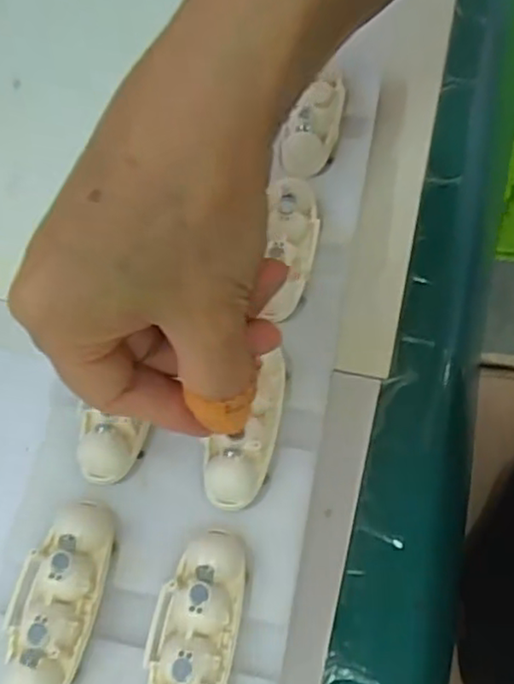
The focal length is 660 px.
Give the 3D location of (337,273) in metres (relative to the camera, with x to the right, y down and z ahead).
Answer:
(0.033, -0.028, 0.273)

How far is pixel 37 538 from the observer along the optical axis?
22.6 centimetres

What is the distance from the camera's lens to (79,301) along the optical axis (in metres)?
0.167

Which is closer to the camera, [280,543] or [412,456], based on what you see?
[280,543]

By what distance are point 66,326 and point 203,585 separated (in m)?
0.092

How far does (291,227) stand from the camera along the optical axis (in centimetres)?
26.6

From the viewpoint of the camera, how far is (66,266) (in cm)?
16.5

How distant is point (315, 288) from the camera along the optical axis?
0.267m

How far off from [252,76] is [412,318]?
151 mm

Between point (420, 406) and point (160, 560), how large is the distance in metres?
0.116

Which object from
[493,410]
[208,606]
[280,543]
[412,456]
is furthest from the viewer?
[493,410]

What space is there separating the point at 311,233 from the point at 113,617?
161 millimetres

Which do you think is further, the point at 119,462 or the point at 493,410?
the point at 493,410

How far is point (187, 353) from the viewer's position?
183 millimetres

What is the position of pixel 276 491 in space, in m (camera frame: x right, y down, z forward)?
(0.007, 0.052, 0.229)

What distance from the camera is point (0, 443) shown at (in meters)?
0.262

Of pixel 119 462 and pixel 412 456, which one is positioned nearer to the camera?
pixel 119 462

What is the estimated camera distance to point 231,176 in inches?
6.23

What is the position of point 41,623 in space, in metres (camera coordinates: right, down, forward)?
(-0.066, 0.086, 0.201)

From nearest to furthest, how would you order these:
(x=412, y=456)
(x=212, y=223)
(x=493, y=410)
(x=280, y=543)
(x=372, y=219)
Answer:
(x=212, y=223), (x=280, y=543), (x=412, y=456), (x=372, y=219), (x=493, y=410)

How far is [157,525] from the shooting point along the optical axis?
22.7 cm

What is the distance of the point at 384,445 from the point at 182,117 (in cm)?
15.3

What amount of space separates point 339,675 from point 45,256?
6.46 inches
